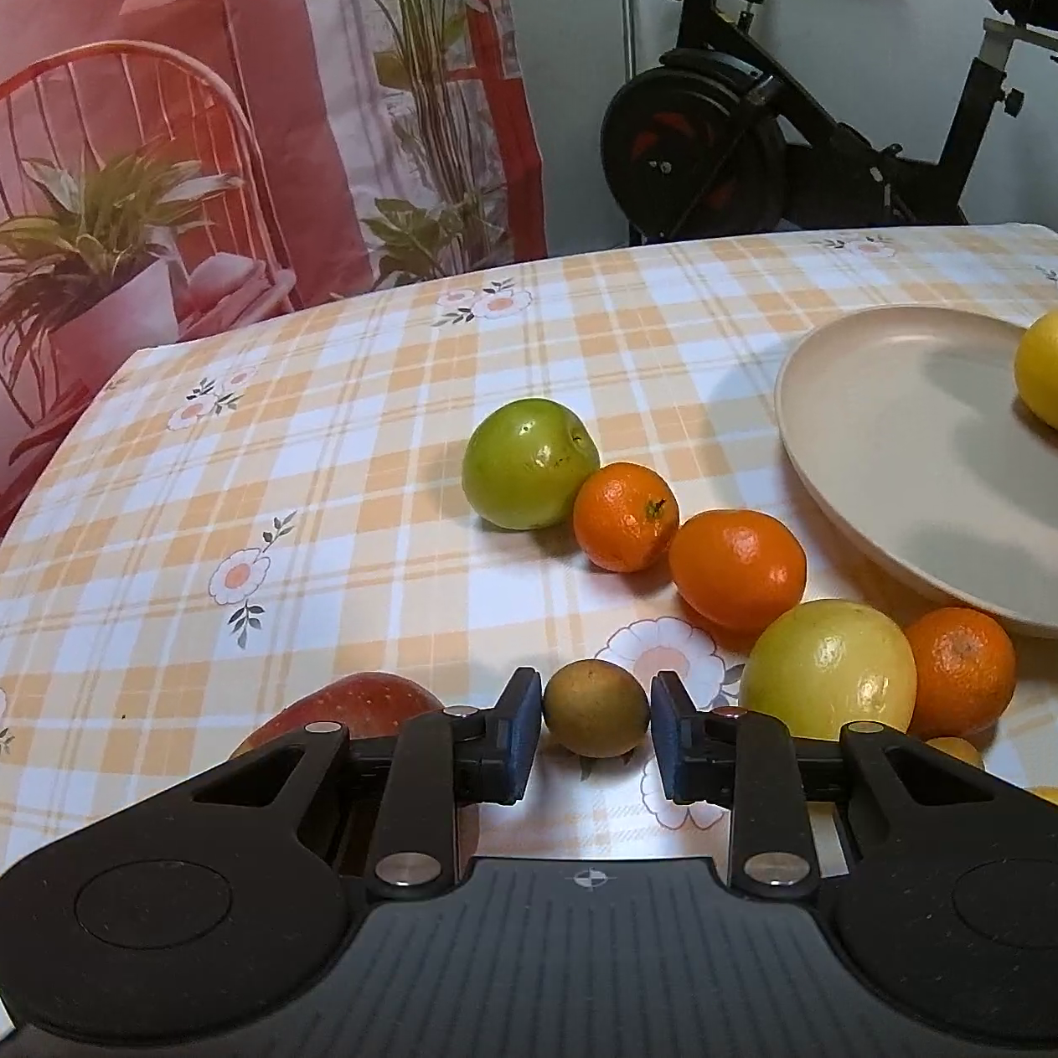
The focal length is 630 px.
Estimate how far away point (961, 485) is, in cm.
21.4
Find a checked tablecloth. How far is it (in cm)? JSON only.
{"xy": [312, 437], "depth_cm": 29.1}
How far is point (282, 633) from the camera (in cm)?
20.9
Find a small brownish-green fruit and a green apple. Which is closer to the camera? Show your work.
Small brownish-green fruit: at (596, 707), depth: about 15.4 cm
Green apple: at (530, 464), depth: about 20.3 cm
Comparison: 15.4 < 20.3
Closer to the camera: small brownish-green fruit
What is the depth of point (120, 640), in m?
0.21
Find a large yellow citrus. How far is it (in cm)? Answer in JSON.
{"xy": [829, 668], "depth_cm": 13.3}
